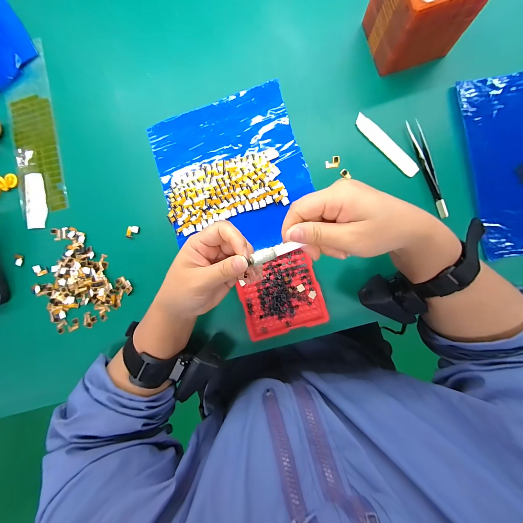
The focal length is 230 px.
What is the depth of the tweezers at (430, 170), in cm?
28.2
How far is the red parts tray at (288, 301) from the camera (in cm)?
29.2
